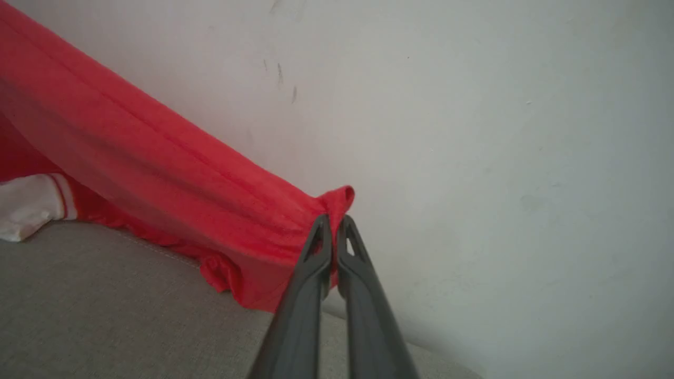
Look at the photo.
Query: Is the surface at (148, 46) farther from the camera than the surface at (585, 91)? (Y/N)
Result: Y
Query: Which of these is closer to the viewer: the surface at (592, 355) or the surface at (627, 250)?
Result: The surface at (627, 250), by the look of it.
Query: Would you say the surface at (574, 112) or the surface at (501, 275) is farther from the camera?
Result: The surface at (501, 275).
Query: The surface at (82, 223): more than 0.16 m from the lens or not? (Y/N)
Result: Y
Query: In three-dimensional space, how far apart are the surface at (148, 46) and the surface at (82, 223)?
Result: The distance is about 0.203 m.
